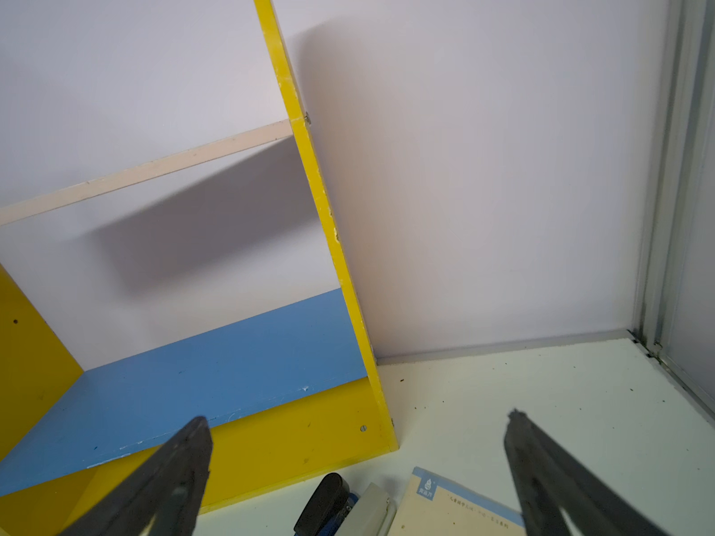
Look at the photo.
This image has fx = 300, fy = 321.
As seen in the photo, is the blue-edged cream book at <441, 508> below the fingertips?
Yes.
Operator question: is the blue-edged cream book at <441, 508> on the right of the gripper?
Yes
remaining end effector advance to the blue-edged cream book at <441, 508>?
It's 12cm.
